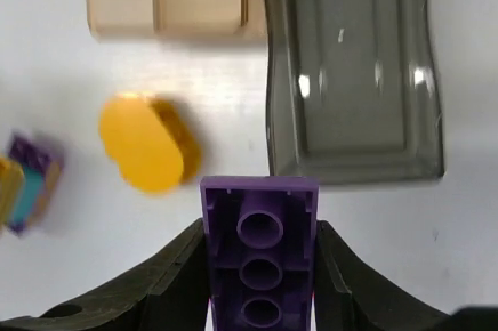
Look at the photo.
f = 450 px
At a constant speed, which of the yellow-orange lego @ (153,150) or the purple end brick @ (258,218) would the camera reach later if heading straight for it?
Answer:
the yellow-orange lego
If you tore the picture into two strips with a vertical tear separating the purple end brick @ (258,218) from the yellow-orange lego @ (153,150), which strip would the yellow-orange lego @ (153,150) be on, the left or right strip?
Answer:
left
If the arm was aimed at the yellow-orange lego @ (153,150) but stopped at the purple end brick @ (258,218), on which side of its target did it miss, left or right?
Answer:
right
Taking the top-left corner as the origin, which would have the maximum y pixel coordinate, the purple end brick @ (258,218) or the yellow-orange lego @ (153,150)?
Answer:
the purple end brick
